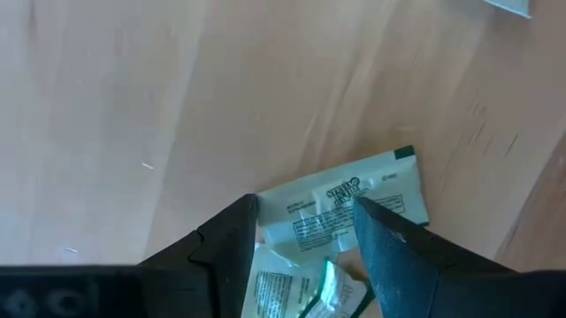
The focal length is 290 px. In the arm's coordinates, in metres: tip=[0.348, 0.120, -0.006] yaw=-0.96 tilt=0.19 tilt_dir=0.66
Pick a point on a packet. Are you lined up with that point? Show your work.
Packet: pixel (305, 221)
Where the gripper would land: (311, 211)
Offset right in the image ≈ -0.003 m
Offset up in the image ≈ 0.000 m
Image right, in the arm's axes = (cos(yaw), sin(yaw)) = (cos(-0.96), sin(-0.96)) = (0.574, -0.819)
Image up, in the arm's axes = (-sin(yaw), cos(yaw)) = (0.819, 0.574)
Move = offset right * image right + offset up * image up = -0.003 * (0.574, -0.819) + 0.000 * (0.819, 0.574) = (-0.002, 0.002) m
Target = tip + move = (0.348, 0.120) + (-0.002, 0.002) = (0.346, 0.122) m
Distance to move = sqrt((-0.002)^2 + 0.002^2) = 0.003 m
Lined up (within 0.02 m)? 0.003 < 0.02, so yes
